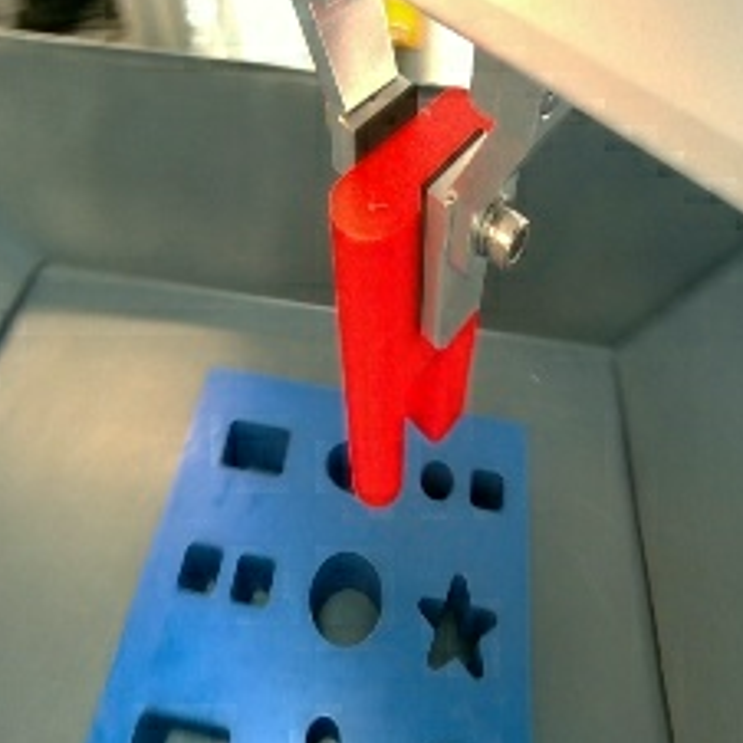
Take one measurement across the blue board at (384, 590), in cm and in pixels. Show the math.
Actual size ≈ 22.9 cm
Edges: (139, 590), (527, 590)
Size in pixels = 527 - 139 = 388 px
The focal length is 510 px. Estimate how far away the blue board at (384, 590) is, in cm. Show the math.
Distance from the camera = focal length × actual size / size in pixels = 510 × 22.9 / 388 = 30.1 cm
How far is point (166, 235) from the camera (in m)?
0.446
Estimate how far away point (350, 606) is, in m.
0.342
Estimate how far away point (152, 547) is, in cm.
30.8
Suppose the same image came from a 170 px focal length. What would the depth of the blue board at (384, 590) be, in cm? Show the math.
Distance from the camera = focal length × actual size / size in pixels = 170 × 22.9 / 388 = 10.0 cm
